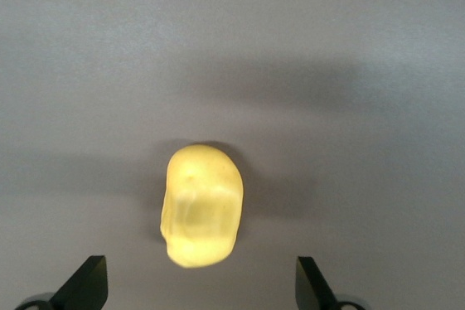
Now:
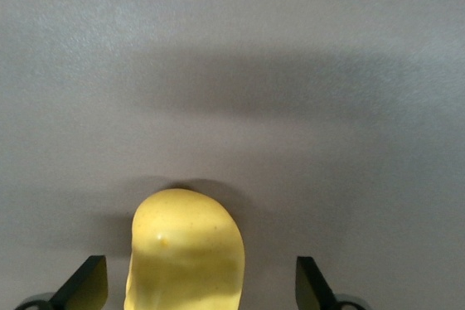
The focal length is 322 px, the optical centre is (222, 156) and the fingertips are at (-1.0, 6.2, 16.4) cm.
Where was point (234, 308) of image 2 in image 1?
[236, 229]
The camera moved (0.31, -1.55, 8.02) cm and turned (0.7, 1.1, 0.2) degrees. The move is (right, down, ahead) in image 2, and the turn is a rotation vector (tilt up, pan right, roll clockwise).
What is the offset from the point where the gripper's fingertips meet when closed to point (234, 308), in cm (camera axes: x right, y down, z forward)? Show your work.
Match in image 1: (236, 229)
Lens distortion: small
With the camera's turn undone = (236, 229) rotated by (-0.7, -1.1, -0.2) degrees = (230, 233)
Parallax in y = 233 - 308 = -75 px
Pixels from centre = 233 - 156 = 77 px
Depth = (focal length * move down - pixels from centre * move ahead) / parallax = (322 * (-1.55) - 77 * 8.02) / (-75) = (-499.1 - 617.54) / (-75) = -1116.64 / (-75) = 14.9 cm
Right of the camera = (x - centre x) * depth / focal length = (234 - 222) * 14.9 / 322 = 0.6 cm
Down from the camera = (y - centre y) * depth / focal length = (308 - 156) * 14.9 / 322 = 7.0 cm
From the fingertips = (right, down, depth) - fingertips = (0.6, 7.0, 14.9) - (-1.0, 6.2, 16.4) = (1.6, 0.8, -1.5) cm
If I closed now, would that point be between the fingertips? yes
